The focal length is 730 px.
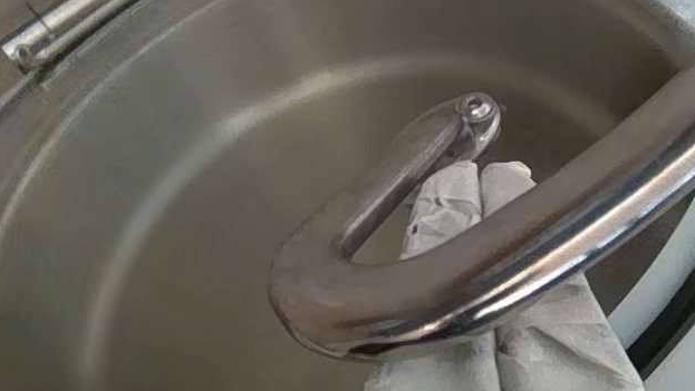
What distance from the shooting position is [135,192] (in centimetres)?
38.7

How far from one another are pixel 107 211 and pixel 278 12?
133 mm

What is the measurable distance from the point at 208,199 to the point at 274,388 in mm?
110

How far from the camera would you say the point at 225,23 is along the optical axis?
0.382m

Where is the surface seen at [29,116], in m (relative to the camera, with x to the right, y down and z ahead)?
(-0.145, -0.036, 0.351)

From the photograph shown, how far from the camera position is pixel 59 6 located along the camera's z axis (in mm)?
368

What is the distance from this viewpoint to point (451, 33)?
364 millimetres

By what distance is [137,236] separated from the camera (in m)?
0.386

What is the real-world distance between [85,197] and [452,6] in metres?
0.200

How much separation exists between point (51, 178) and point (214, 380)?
4.77 inches

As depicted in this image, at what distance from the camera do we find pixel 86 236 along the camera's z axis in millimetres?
360

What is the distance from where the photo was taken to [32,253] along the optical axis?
32.5cm

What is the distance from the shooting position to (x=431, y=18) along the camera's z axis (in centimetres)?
36.6

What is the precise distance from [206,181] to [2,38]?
0.117 m

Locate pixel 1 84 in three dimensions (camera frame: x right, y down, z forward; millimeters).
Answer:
(-202, -65, 452)

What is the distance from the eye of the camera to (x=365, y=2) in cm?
37.7

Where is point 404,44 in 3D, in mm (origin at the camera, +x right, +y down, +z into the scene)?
(31, -79, 383)
